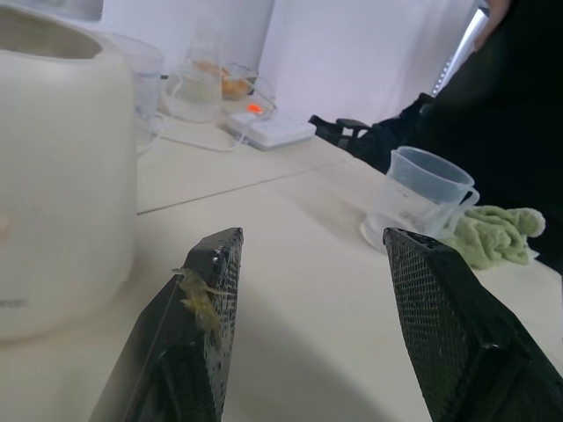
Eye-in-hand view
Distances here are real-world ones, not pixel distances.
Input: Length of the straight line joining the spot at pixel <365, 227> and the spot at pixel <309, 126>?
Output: 30.3 centimeters
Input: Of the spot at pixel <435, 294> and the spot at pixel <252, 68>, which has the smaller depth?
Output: the spot at pixel <435, 294>
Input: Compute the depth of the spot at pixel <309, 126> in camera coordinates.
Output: 66.1 centimeters
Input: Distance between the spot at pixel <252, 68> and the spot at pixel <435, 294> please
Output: 103.8 centimeters
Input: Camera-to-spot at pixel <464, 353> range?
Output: 6.1 centimeters
